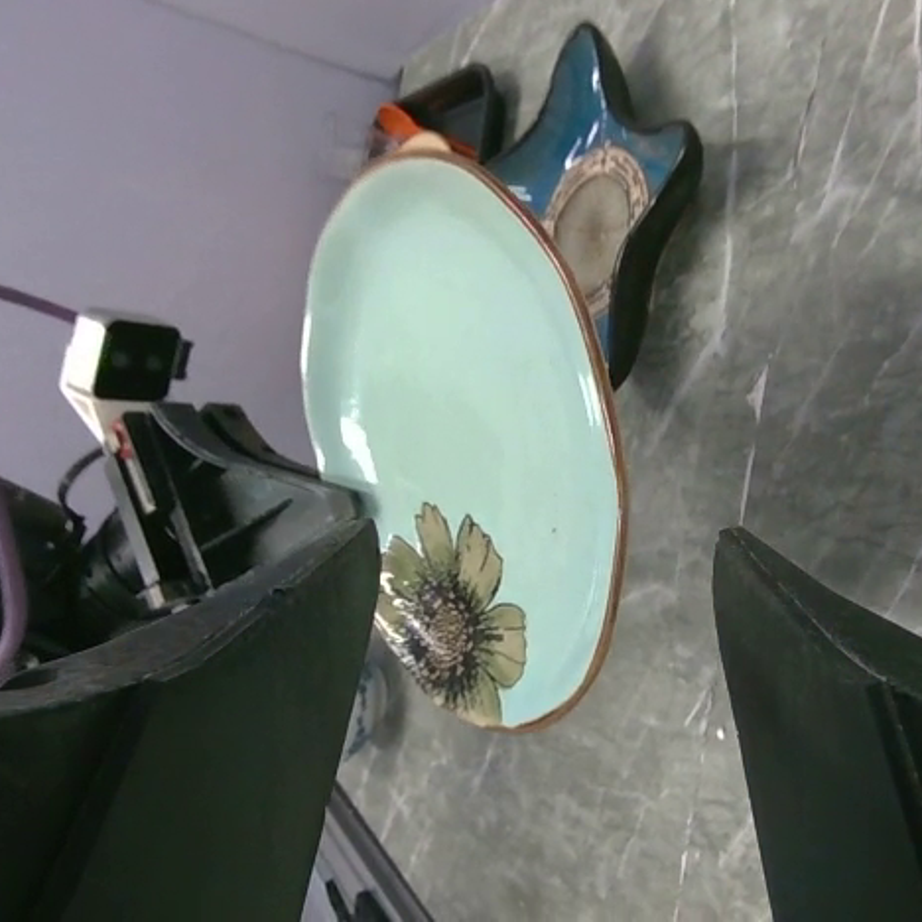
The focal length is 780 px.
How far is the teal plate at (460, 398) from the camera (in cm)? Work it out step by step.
Actual size ~ 18.6 cm
Edge pixels: (396, 154), (539, 725)
Size in the image = sqrt((539 - 396)**2 + (725 - 154)**2) = 589 px
Distance = focal length * actual size / size in the image = 780 * 18.6 / 589 = 24.6 cm
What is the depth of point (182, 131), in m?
0.692
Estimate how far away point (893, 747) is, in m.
0.063
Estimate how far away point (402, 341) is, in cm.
29.3
